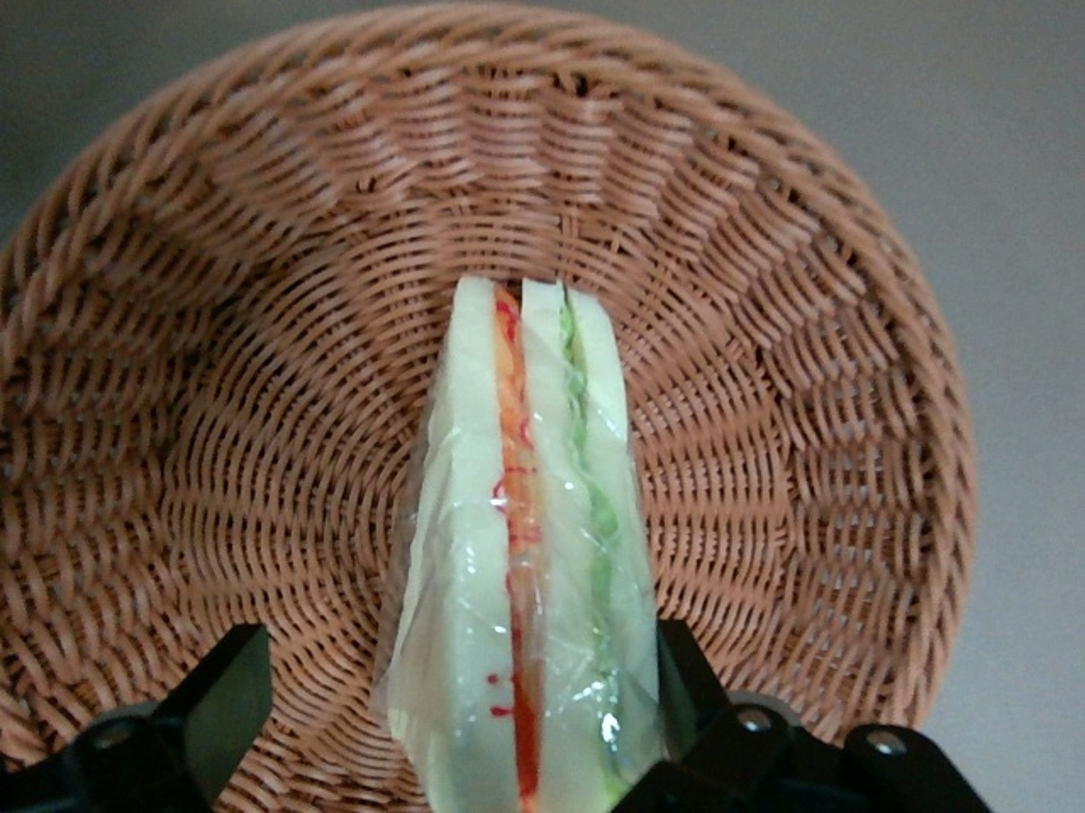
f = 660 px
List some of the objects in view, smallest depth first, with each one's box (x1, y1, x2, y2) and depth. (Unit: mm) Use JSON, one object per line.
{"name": "wrapped sandwich", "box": [385, 278, 663, 813], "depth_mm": 150}
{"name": "brown wicker basket", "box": [0, 7, 975, 811], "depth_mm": 216}

